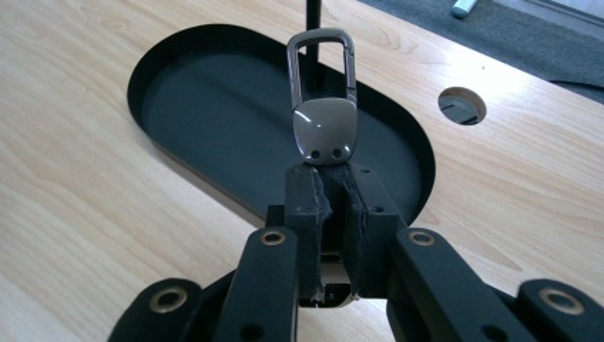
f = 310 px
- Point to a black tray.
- (178, 107)
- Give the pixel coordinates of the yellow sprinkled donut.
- no yellow sprinkled donut in view
